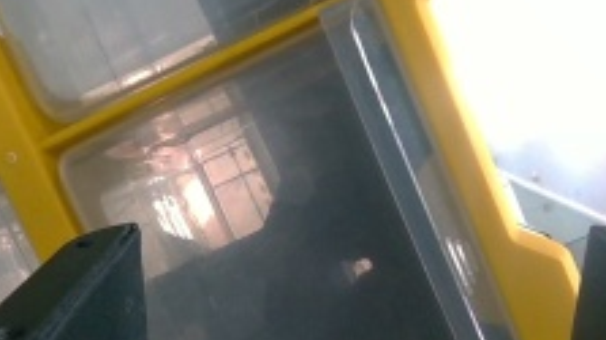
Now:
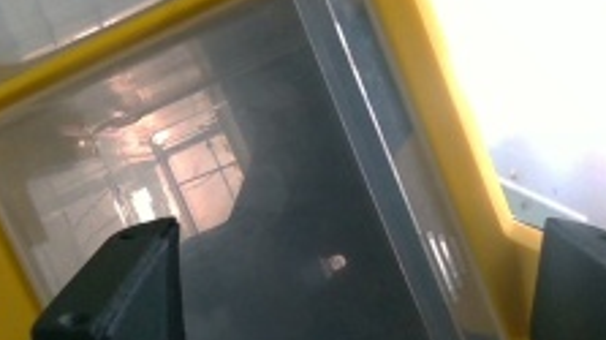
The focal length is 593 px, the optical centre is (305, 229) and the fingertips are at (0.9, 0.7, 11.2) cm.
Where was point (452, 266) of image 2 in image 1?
[466, 266]
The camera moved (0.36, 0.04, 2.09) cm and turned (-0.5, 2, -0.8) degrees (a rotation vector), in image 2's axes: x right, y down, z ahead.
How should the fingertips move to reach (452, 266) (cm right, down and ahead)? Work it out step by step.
Match in image 1: (466, 266)
Lens distortion: small
Without the rotation = (466, 266) rotated by (0.5, -2, 0.8) degrees = (443, 263)
Parallax in x = 443 − 452 = -9 px, too small to triangulate
Depth ≈ 10.5 cm
Right of the camera = (x − centre x) × depth / focal length = (452 − 305) × 10.5 / 593 = 2.6 cm
Down from the camera = (y − centre y) × depth / focal length = (266 − 229) × 10.5 / 593 = 0.7 cm
From the fingertips = (right, down, depth) − fingertips = (2.6, 0.7, 10.5) − (0.9, 0.7, 11.2) = (1.7, 0.0, -0.7) cm
Between the fingers? yes
